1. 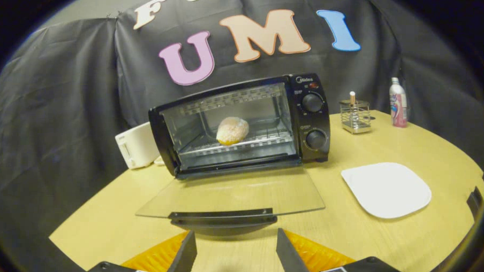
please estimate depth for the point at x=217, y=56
About 746 millimeters
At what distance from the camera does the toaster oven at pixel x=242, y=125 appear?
About 355 millimeters
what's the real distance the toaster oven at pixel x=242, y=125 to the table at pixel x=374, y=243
About 323 millimeters
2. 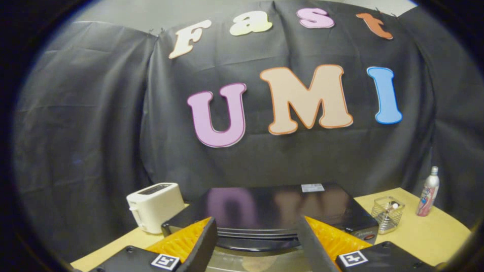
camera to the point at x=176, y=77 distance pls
About 806 millimeters
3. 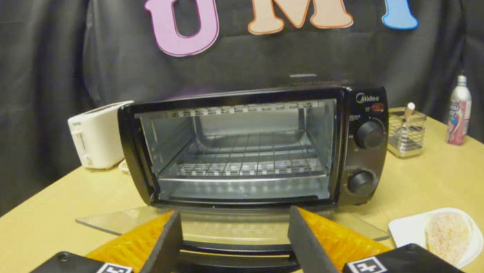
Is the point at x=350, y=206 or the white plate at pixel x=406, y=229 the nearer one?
The white plate at pixel x=406, y=229
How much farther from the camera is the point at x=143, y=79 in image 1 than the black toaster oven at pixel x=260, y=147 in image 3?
338 millimeters
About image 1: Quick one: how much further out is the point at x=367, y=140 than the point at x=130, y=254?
About 232 millimeters
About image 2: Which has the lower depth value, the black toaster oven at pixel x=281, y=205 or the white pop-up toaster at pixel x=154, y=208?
The black toaster oven
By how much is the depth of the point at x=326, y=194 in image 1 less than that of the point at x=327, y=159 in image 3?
61 millimeters
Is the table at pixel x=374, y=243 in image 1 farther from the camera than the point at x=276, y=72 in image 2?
No
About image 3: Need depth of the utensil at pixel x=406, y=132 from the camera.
About 396 millimeters
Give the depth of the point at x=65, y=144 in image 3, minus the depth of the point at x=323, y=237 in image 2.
637 millimeters
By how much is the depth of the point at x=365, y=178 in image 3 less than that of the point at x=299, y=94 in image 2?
361 millimeters
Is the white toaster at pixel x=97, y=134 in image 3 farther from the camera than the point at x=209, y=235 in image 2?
Yes
